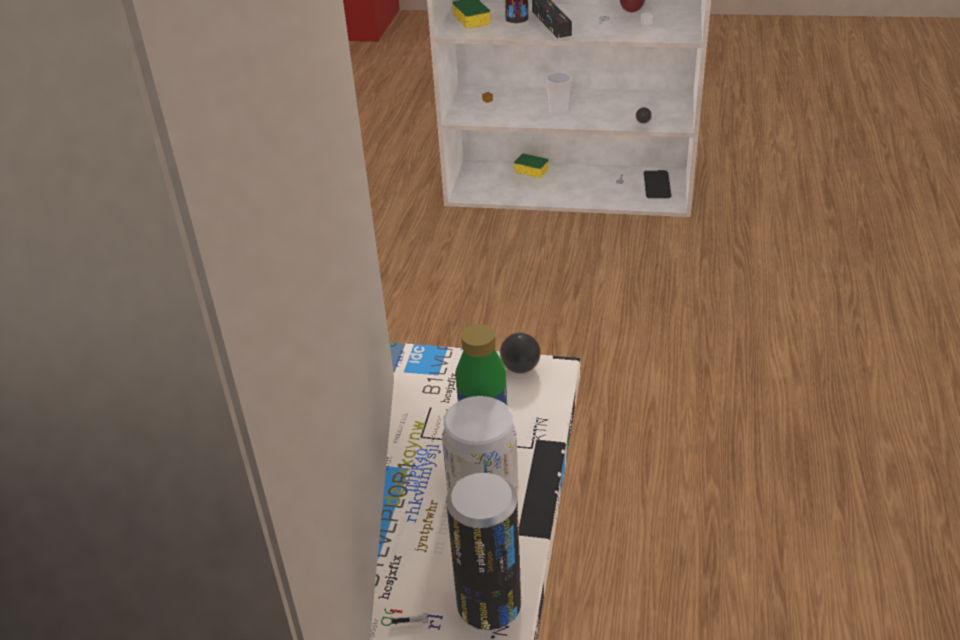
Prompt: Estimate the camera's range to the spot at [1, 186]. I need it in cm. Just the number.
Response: 36.8

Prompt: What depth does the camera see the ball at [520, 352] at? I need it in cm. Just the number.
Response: 101.8

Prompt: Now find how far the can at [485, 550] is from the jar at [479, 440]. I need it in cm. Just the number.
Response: 12.4

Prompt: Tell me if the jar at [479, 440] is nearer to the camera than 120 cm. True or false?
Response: True.

